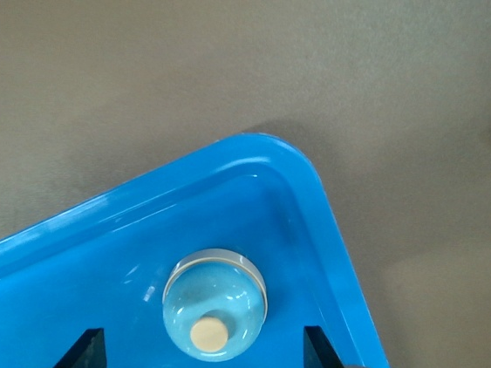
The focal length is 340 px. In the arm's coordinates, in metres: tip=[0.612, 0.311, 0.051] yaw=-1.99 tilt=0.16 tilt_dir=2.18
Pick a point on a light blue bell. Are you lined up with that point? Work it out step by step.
Light blue bell: at (214, 309)
Where the gripper would land: (206, 321)
Error right in the image: about 0.003 m
Error up in the image: about 0.005 m
Image right, in the arm's axes = (cos(yaw), sin(yaw)) = (cos(-1.99), sin(-1.99)) = (-0.407, -0.913)
Image up, in the arm's axes = (-sin(yaw), cos(yaw)) = (0.913, -0.407)
Move = error right * image right + error up * image up = 0.003 * (-0.407, -0.913) + 0.005 * (0.913, -0.407) = (0.003, -0.005) m
Goal = tip + move = (0.612, 0.311) + (0.003, -0.005) = (0.615, 0.306) m
Length of the move = sqrt(0.003^2 + (-0.005)^2) = 0.006 m
Lined up (within 0.02 m)? 0.006 < 0.02, so yes
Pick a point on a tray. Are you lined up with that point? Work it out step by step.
Tray: at (294, 166)
Where the gripper would land: (206, 321)
Error right in the image: about 0.043 m
Error up in the image: about 0.078 m
Image right, in the arm's axes = (cos(yaw), sin(yaw)) = (cos(-1.99), sin(-1.99)) = (-0.407, -0.913)
Image up, in the arm's axes = (-sin(yaw), cos(yaw)) = (0.913, -0.407)
Move = error right * image right + error up * image up = 0.043 * (-0.407, -0.913) + 0.078 * (0.913, -0.407) = (0.054, -0.071) m
Goal = tip + move = (0.612, 0.311) + (0.054, -0.071) = (0.666, 0.240) m
Length of the move = sqrt(0.054^2 + (-0.071)^2) = 0.089 m
Lined up (within 0.02 m)? 0.089 >= 0.02, so no
